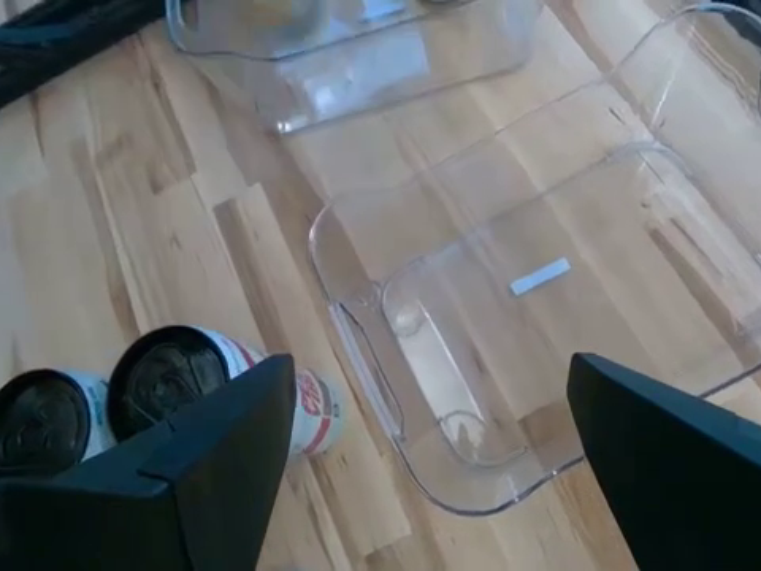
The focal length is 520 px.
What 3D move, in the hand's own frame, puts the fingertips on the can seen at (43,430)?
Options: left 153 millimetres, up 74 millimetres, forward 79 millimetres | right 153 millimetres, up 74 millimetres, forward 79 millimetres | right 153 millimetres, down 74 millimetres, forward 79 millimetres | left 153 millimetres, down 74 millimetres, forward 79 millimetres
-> left 153 millimetres, down 74 millimetres, forward 79 millimetres
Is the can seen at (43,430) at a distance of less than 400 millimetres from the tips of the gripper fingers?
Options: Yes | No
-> Yes
